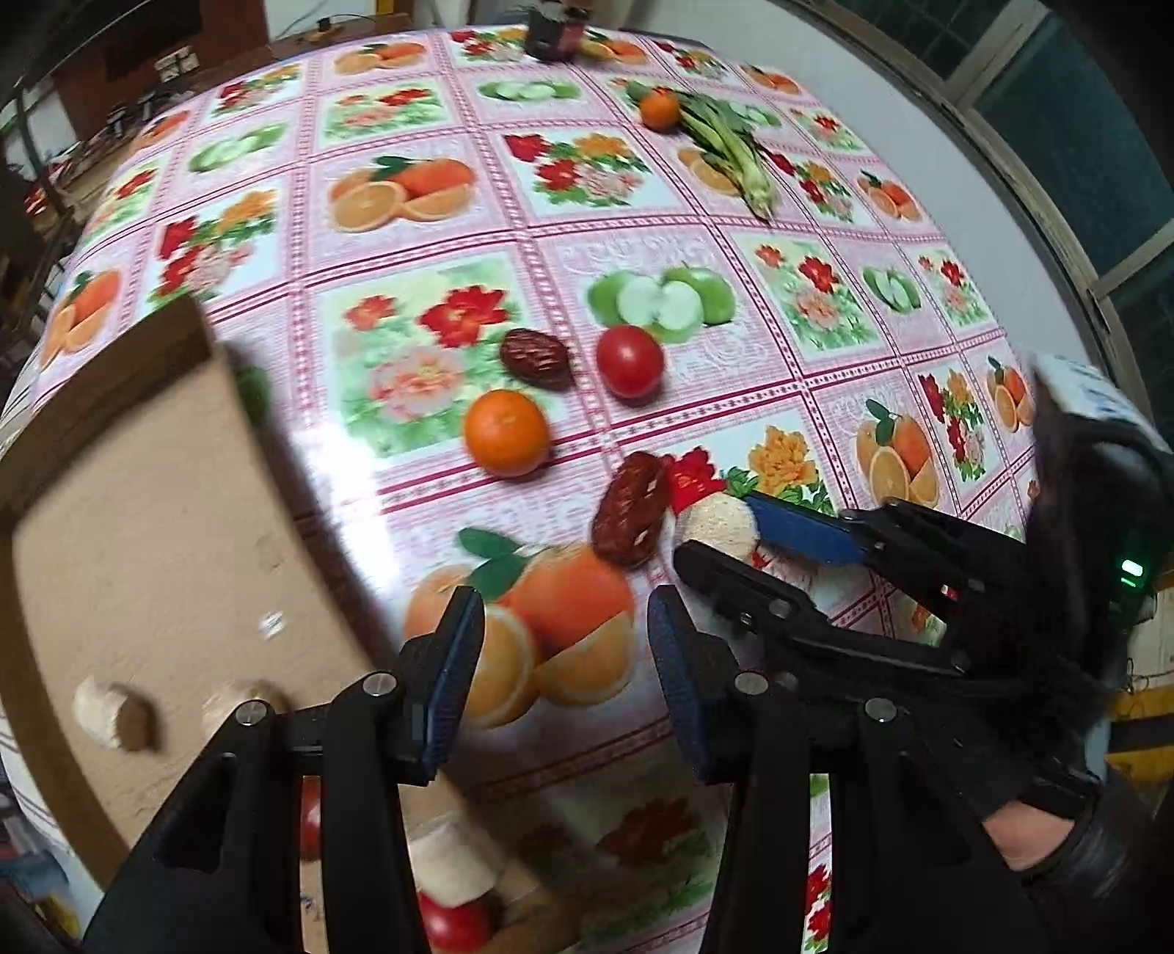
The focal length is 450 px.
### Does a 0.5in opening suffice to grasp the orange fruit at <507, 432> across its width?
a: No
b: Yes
a

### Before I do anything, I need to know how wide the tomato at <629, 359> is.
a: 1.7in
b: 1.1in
b

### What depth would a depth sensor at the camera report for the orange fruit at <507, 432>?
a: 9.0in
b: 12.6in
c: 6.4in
c

